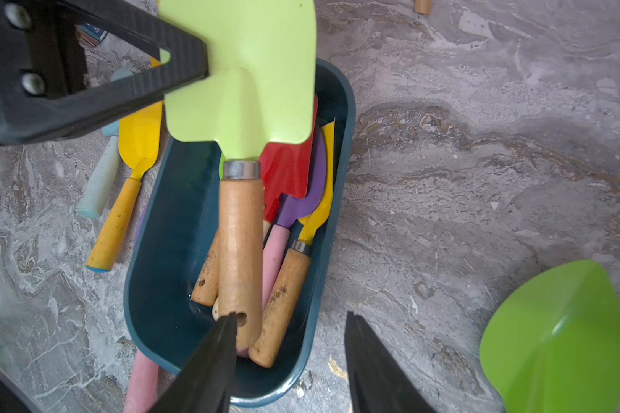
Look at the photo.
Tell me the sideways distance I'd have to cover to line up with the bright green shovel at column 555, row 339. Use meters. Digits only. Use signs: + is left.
-0.178

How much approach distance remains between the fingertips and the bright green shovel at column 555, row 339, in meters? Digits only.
0.050

